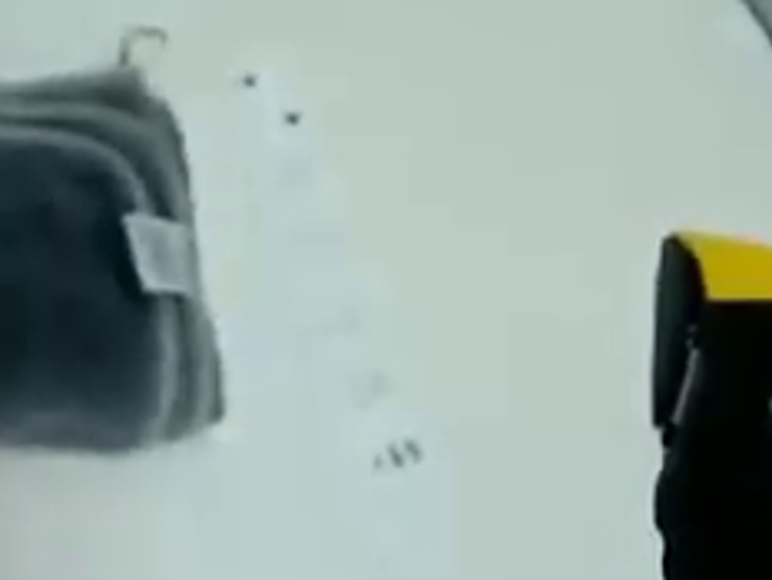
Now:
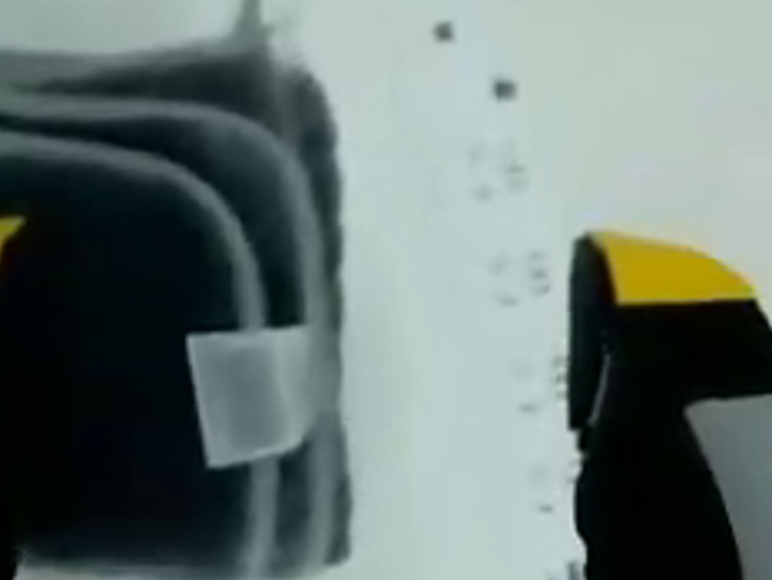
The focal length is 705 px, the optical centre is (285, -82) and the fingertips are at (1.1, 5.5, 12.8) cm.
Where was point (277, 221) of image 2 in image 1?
[166, 184]
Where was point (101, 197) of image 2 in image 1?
[49, 157]
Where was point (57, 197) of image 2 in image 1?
[21, 157]
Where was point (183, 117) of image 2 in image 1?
[93, 115]
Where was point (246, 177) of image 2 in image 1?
[145, 154]
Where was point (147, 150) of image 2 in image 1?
[76, 132]
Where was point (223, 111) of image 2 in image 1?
[120, 112]
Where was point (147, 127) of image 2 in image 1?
[70, 119]
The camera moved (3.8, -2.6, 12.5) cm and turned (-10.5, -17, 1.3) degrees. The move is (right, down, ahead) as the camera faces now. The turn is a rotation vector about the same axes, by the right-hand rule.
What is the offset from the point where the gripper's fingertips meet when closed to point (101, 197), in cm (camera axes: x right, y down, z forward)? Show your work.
Same point in image 1: (49, 157)
Lens distortion: noticeable, but triangulation still works here
Without the rotation = (49, 157) rotated by (10.5, 17, -1.3) degrees = (276, 14)
Disparity in y = 14 - 197 = -183 px
Pixels from centre = 14 - (-82) = 96 px
Depth = (focal length * move down - pixels from centre * move ahead) / disparity = (705 * (-2.6) - 96 * 12.5) / (-183) = (-1833 - 1200) / (-183) = -3033 / (-183) = 16.6 cm
Right of the camera: about -4.7 cm
Down from the camera: about 7.1 cm
Offset = (right, down, depth) - fingertips = (-4.7, 7.1, 16.6) - (1.1, 5.5, 12.8) = (-5.8, 1.6, 3.8) cm
Is that point where the fingertips would close? no
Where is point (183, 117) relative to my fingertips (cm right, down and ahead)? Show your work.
Same point in image 1: (93, 115)
Lens distortion: small
Without the rotation = (93, 115) rotated by (10.5, 17, -1.3) degrees = (313, -22)
Disparity in y = -22 - 117 = -139 px
Pixels from centre = -22 - (-82) = 60 px
Depth = (focal length * move down - pixels from centre * move ahead) / disparity = (705 * (-2.6) - 60 * 12.5) / (-139) = (-1833 - 750) / (-139) = -2583 / (-139) = 18.6 cm
Right of the camera: about -2.8 cm
Down from the camera: about 5.4 cm
Offset = (right, down, depth) - fingertips = (-2.8, 5.4, 18.6) - (1.1, 5.5, 12.8) = (-3.9, -0.1, 5.8) cm
Is that point where the fingertips would close? no
